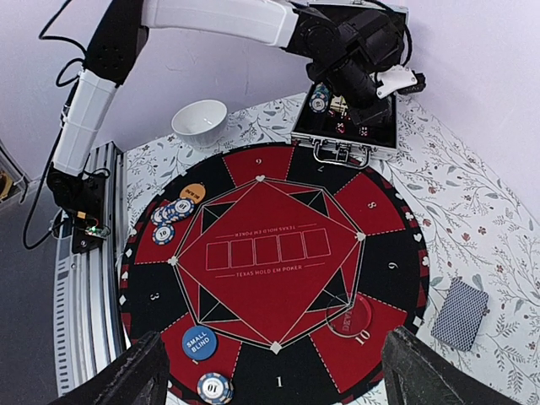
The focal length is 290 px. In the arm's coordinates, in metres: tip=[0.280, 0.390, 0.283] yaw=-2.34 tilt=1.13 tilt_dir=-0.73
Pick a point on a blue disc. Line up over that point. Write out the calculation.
Blue disc: pixel (199, 341)
Going straight down, the gripper lands at: (295, 383)
Offset right in the image ≈ -0.124 m
Offset up in the image ≈ 0.056 m
Image right, in the arm's axes = (cos(yaw), sin(yaw)) = (cos(-2.34), sin(-2.34)) = (-0.696, -0.718)
Image up, in the arm's axes = (-sin(yaw), cos(yaw)) = (0.718, -0.696)
Move = offset right · image right + offset up · image up = -0.124 · (-0.696, -0.718) + 0.056 · (0.718, -0.696) = (0.127, 0.050) m
Goal = tip + move = (0.280, 0.390) + (0.127, 0.050) = (0.407, 0.440) m
Length of the move = √(0.127² + 0.050²) = 0.136 m
Already lined up (within 0.02 m)? 0.136 ≥ 0.02, so no
